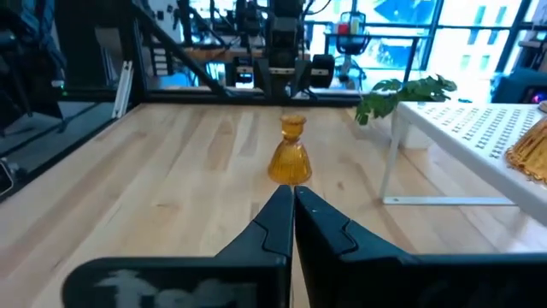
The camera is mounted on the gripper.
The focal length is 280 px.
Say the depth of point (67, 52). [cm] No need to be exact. Looks like 75 cm.
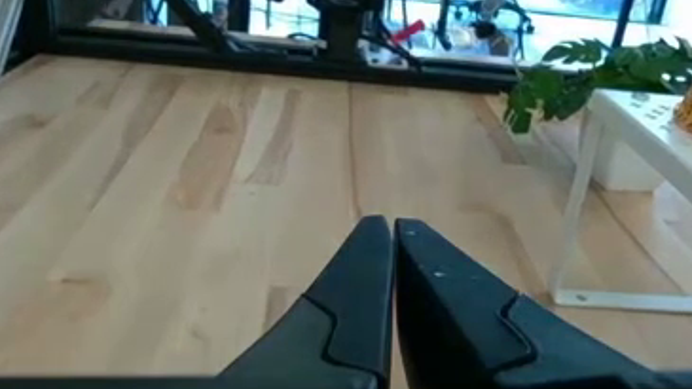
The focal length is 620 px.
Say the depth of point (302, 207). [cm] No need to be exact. Looks like 47 cm.
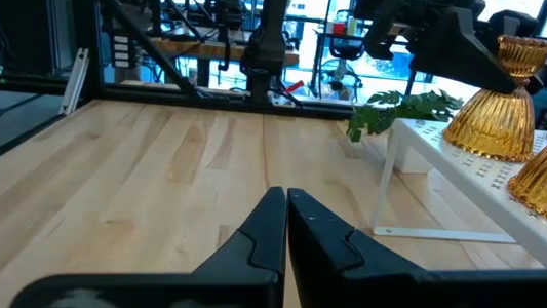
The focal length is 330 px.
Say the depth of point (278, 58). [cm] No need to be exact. Looks like 70 cm.
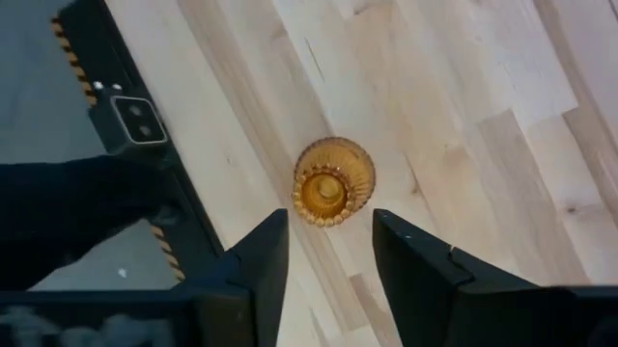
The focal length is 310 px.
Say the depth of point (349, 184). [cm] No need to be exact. Looks like 19 cm.
